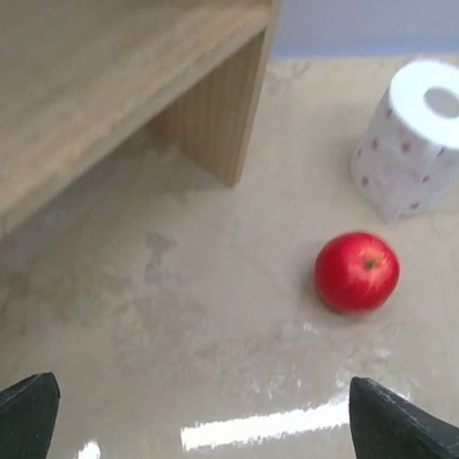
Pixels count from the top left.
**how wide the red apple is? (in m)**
0.075

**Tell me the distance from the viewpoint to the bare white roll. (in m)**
0.462

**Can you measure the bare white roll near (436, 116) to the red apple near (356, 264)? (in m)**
0.161

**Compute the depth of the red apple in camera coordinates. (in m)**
0.444

